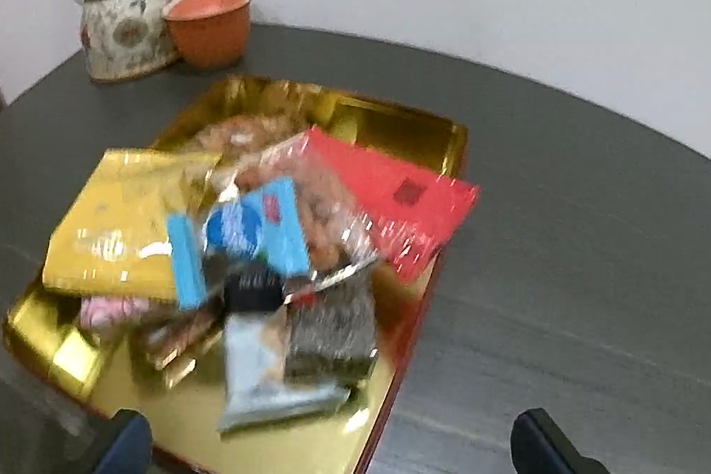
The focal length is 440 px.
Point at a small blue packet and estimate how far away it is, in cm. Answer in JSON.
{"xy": [257, 226], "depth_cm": 16.6}
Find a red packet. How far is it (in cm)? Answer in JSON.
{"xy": [414, 207], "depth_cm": 19.4}
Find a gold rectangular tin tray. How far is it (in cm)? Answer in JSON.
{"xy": [308, 463], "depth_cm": 18.2}
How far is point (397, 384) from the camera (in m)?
0.154
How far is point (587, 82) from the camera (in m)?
0.365
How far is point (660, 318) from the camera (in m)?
0.226
